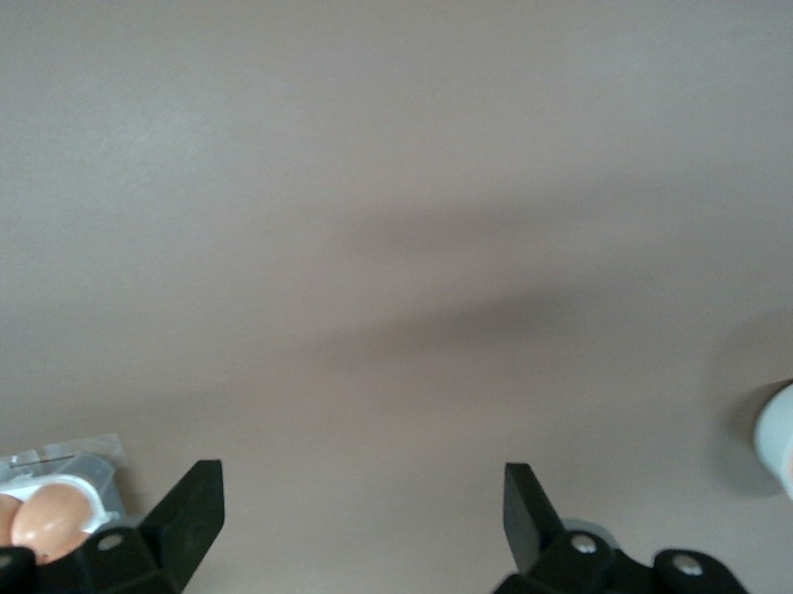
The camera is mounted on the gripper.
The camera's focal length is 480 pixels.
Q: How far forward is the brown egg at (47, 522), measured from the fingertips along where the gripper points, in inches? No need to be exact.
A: 6 inches
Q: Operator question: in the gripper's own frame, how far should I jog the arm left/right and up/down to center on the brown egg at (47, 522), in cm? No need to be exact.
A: left: 23 centimeters, down: 12 centimeters
